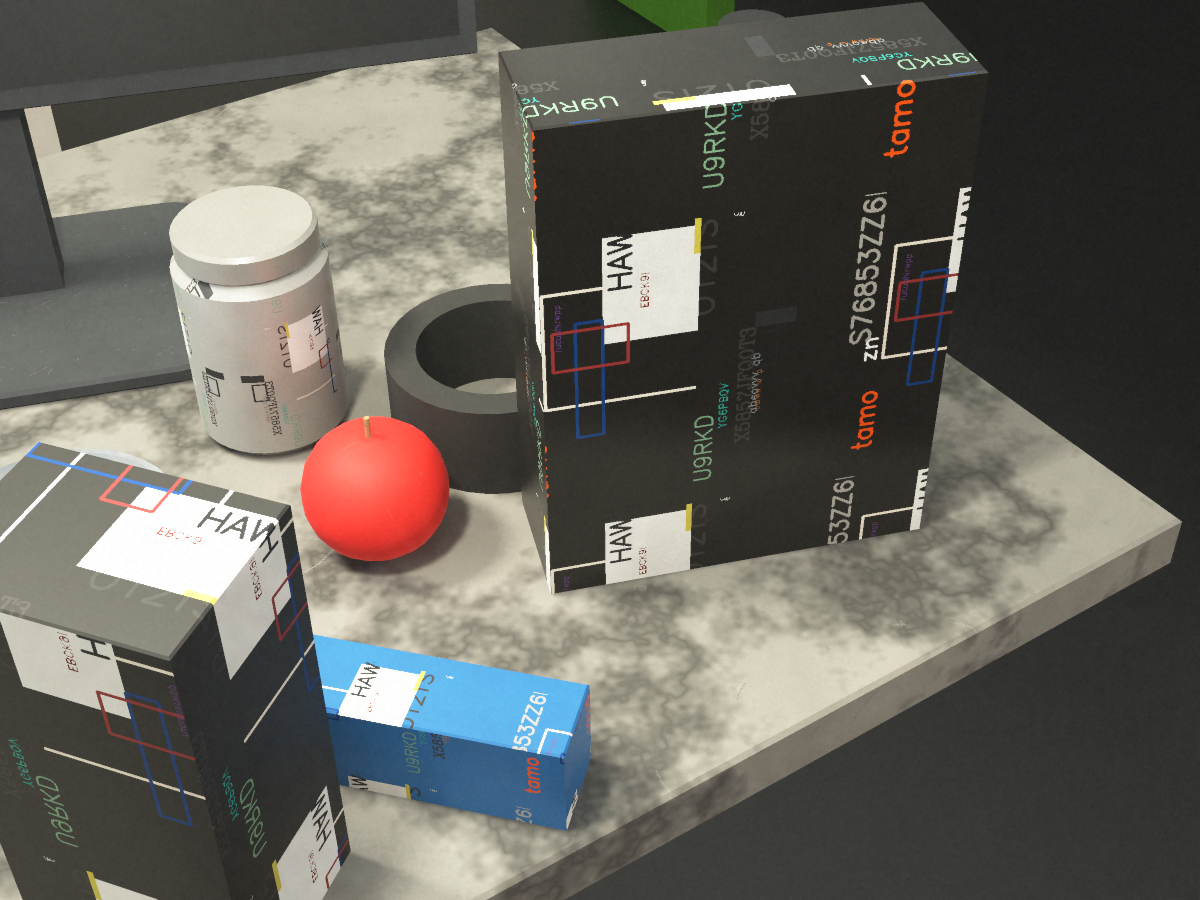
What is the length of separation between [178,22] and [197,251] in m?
0.148

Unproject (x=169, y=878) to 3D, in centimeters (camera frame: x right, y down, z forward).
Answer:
(-14.0, 13.9, 53.5)

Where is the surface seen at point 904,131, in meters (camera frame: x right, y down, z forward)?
(0.114, -0.119, 0.615)

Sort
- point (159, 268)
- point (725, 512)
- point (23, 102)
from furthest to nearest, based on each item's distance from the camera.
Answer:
point (159, 268)
point (23, 102)
point (725, 512)

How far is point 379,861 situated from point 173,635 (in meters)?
0.186

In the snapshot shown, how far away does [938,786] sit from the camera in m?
1.715

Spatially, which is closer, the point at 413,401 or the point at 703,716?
the point at 703,716

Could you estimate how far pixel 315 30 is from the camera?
0.830 meters

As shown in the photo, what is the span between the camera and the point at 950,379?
841 millimetres

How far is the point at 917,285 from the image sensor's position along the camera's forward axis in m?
0.663

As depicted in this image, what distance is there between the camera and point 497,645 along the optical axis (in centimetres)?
70.0

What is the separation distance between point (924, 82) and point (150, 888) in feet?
1.286

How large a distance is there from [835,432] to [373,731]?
0.234 metres

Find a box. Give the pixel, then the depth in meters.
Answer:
[733, 283], 0.640 meters

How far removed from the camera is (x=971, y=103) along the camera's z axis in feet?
2.016

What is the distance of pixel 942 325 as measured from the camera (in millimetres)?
680

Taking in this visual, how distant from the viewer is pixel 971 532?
0.752m
